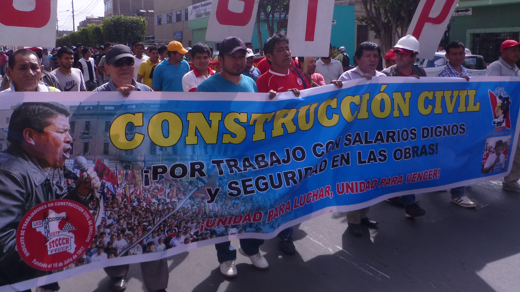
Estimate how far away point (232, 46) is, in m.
2.980
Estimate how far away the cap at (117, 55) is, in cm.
275.0
